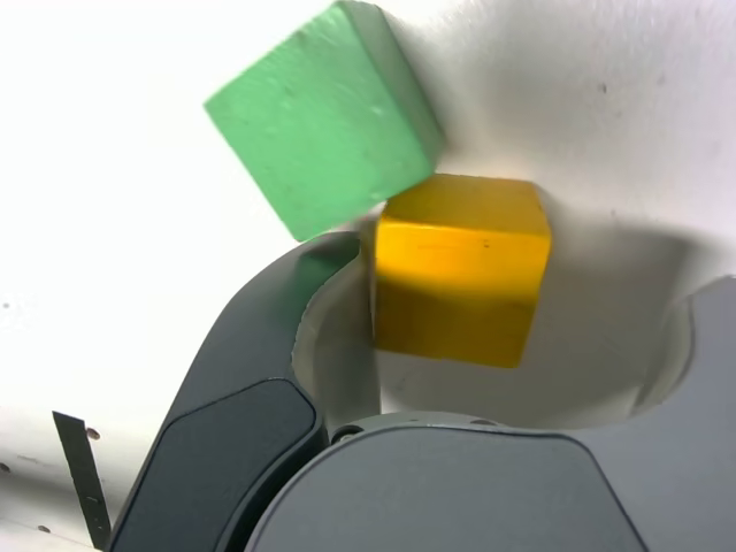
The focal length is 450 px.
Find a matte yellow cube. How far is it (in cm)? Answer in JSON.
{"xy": [464, 242], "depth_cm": 10.1}
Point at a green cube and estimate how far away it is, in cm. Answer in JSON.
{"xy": [328, 121], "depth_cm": 9.7}
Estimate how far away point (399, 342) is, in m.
0.115
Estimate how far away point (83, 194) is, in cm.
17.0
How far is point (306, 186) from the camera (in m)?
0.106
